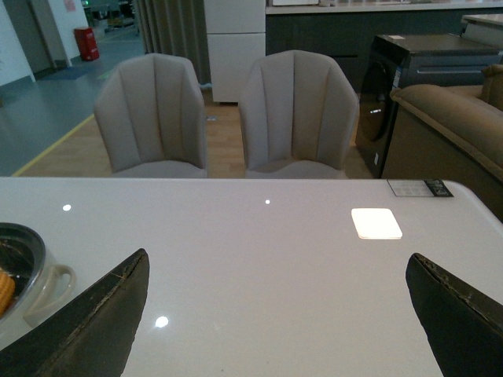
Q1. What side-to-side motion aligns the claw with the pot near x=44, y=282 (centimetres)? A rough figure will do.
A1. left 26

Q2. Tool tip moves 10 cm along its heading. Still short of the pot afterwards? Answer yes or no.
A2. yes

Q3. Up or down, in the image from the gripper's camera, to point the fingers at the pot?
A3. down

